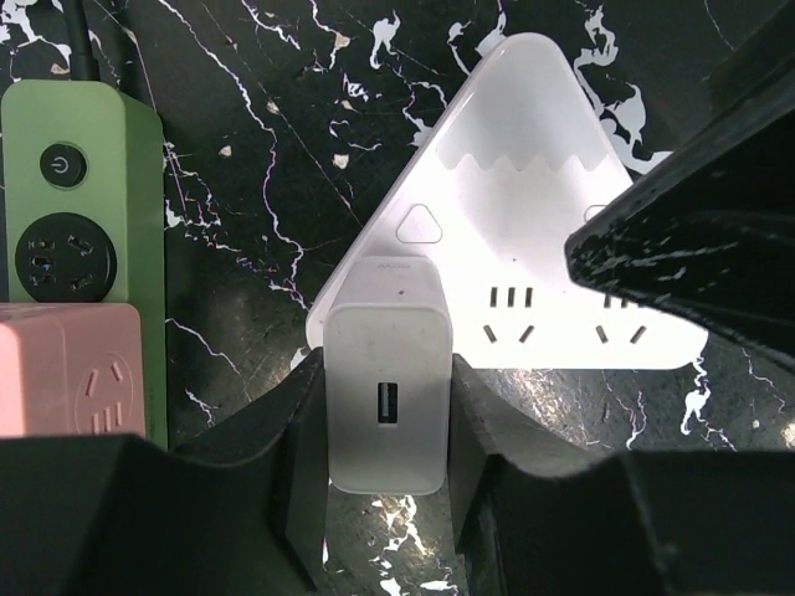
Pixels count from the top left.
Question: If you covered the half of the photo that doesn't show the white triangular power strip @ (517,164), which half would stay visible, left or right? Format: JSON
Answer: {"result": "right"}

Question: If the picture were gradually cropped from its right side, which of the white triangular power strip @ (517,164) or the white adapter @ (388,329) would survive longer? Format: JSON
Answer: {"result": "the white adapter"}

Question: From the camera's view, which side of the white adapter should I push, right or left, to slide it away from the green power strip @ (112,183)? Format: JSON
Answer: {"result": "left"}

